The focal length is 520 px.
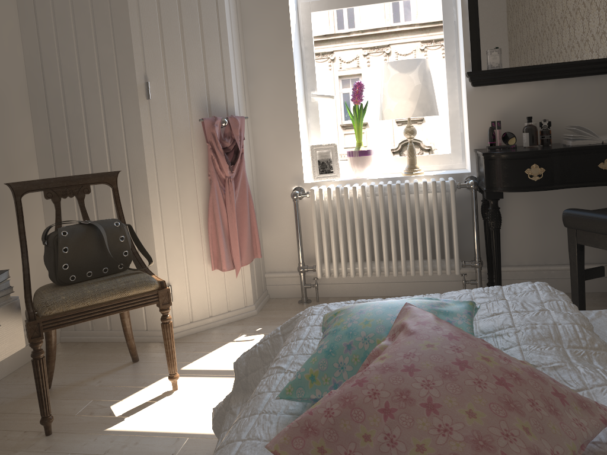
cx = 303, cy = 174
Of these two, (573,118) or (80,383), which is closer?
(80,383)

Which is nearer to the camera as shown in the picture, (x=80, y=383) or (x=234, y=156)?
(x=80, y=383)

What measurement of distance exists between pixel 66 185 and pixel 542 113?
2418 mm

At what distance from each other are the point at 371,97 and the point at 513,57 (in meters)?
0.84

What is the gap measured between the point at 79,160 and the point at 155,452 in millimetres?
1515

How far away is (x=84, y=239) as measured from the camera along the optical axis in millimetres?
2060

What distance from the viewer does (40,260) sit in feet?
8.79

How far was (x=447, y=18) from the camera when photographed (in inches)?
121

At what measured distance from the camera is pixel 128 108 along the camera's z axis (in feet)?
8.45

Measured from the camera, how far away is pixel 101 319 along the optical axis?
8.95 ft

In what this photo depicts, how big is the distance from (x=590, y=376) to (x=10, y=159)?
2547 millimetres

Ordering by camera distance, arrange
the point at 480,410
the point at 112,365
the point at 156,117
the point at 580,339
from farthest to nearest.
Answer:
the point at 156,117, the point at 112,365, the point at 580,339, the point at 480,410

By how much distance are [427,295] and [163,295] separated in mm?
1117

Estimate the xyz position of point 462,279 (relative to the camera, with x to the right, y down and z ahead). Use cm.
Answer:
(90, 59, 297)

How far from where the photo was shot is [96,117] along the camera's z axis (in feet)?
8.58

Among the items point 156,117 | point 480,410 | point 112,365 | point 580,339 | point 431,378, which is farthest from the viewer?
point 156,117

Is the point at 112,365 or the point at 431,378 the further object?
the point at 112,365

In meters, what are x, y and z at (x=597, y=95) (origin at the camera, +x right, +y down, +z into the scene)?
(1.54, -0.42, 2.75)

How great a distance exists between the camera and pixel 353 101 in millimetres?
3113

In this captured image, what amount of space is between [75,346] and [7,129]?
3.76 ft

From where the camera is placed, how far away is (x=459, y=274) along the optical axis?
282cm

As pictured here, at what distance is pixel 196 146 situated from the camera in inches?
108

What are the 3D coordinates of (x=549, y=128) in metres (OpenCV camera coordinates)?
(1.29, -0.24, 2.75)
